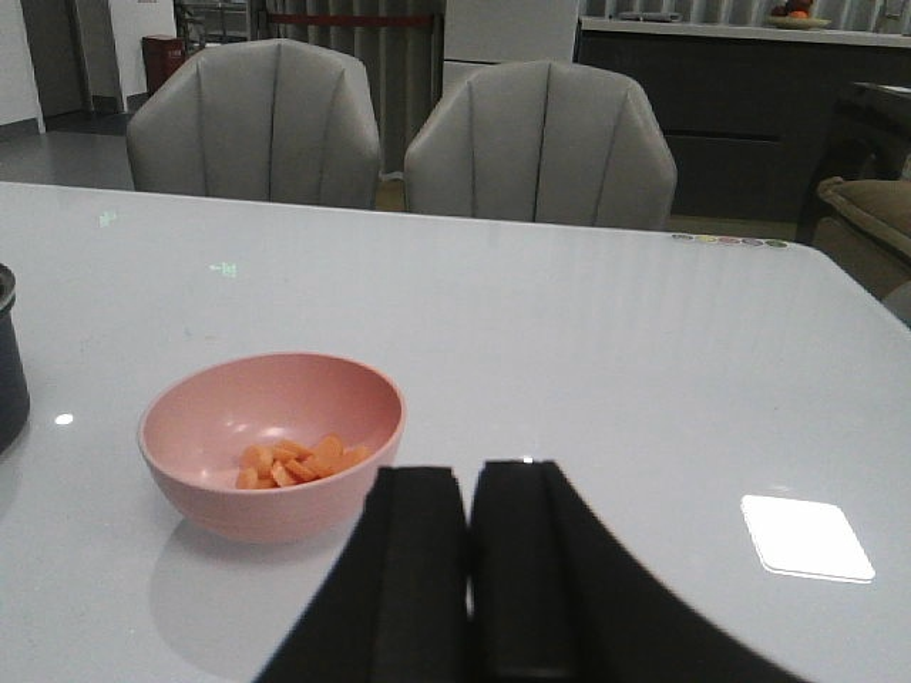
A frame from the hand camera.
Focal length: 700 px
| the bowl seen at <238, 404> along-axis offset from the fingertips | 272 millimeters |
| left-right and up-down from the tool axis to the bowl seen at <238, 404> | Left 131 millimeters, then down 118 millimeters |
